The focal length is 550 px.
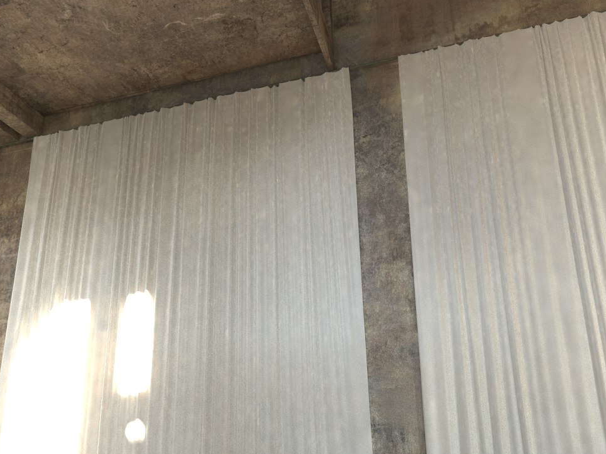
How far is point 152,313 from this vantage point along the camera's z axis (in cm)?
1074

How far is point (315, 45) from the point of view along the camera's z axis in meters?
11.9

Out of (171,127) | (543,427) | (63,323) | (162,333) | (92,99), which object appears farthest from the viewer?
(92,99)

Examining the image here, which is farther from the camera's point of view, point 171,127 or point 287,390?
point 171,127

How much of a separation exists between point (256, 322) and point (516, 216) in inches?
192

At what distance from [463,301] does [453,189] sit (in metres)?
2.07

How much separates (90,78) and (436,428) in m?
10.3

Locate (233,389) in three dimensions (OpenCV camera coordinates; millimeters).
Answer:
(-1251, 2917, 9615)

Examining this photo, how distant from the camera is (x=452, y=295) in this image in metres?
9.11

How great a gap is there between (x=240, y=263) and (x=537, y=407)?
5.71 meters

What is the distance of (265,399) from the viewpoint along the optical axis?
934 cm

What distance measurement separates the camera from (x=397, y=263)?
979 cm

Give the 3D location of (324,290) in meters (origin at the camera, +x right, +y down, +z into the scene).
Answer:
(0.39, 1.13, 9.80)

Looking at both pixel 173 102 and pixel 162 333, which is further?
pixel 173 102

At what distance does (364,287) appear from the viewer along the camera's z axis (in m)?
9.79

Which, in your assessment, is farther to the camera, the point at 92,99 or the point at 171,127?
the point at 92,99

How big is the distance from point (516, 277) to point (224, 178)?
19.4 feet

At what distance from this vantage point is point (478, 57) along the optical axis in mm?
10739

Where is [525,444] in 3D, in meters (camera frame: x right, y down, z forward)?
(3.33, 3.24, 7.90)

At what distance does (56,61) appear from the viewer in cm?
1219

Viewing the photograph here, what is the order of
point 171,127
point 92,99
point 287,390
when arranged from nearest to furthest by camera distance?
1. point 287,390
2. point 171,127
3. point 92,99

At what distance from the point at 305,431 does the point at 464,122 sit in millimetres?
6203

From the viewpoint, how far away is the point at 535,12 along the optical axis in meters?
11.0
